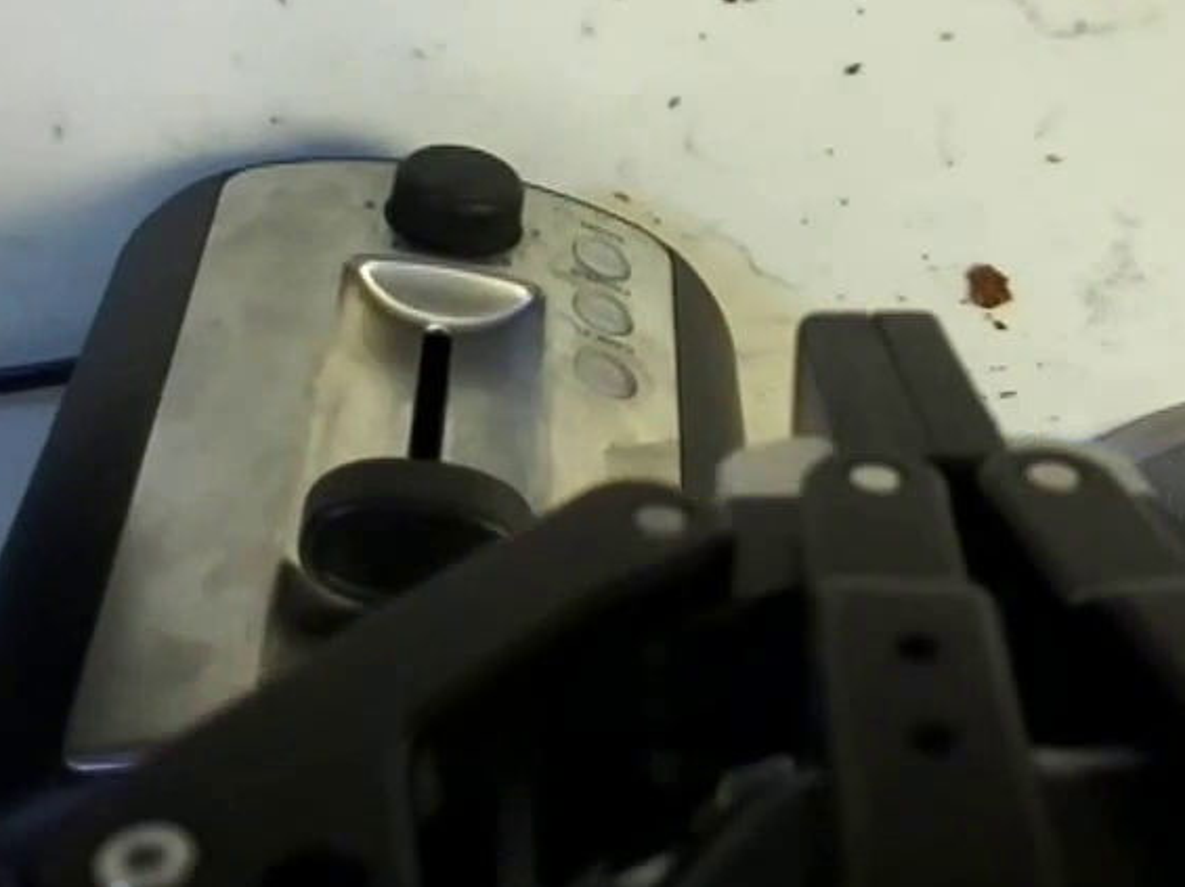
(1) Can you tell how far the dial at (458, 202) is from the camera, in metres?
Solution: 0.315 m
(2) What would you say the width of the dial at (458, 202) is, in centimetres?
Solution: 2.7 cm
